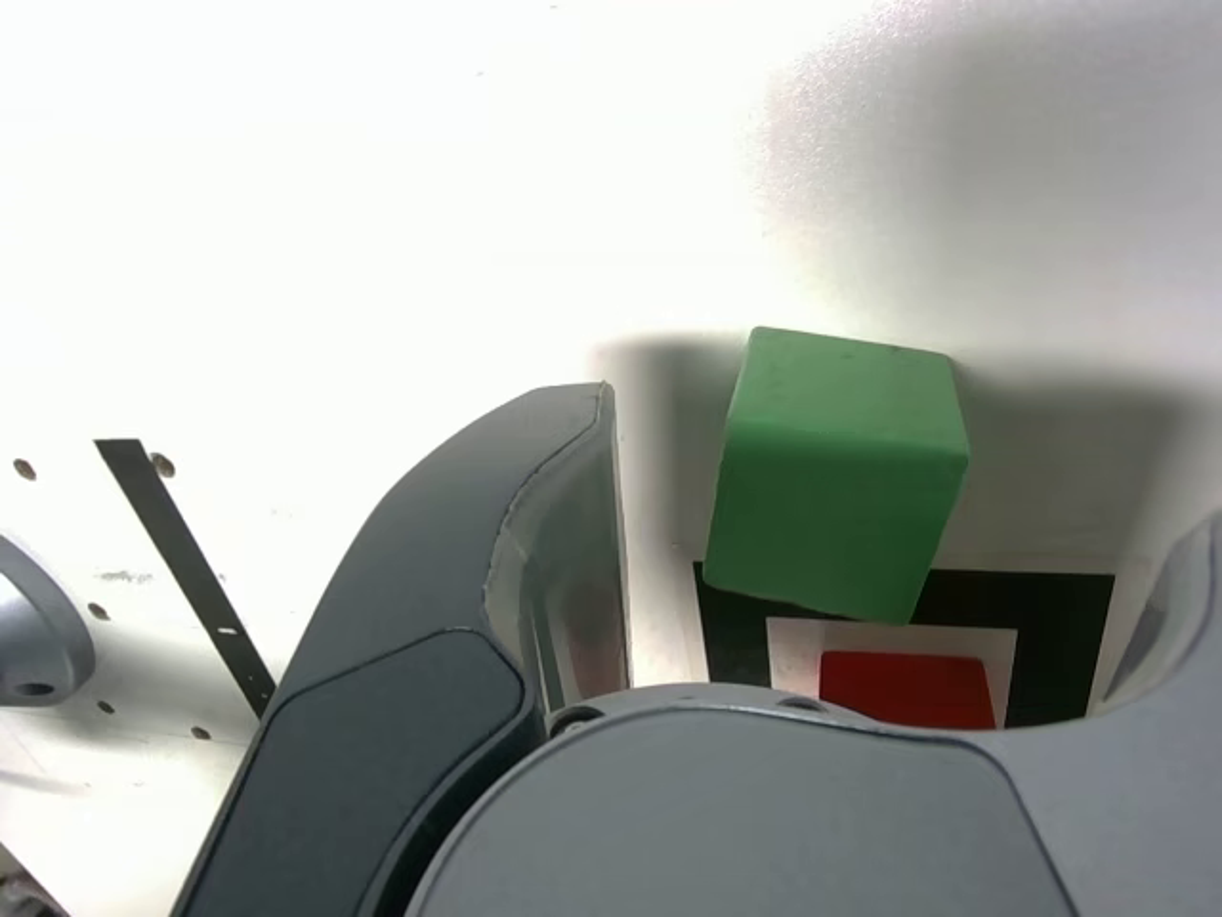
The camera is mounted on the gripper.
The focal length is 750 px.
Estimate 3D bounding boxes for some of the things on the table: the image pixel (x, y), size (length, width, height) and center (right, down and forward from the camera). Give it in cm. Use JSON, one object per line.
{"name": "green block", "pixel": [844, 463], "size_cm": [4.0, 3.9, 4.0], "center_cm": [4.3, 0.1, 15.0]}

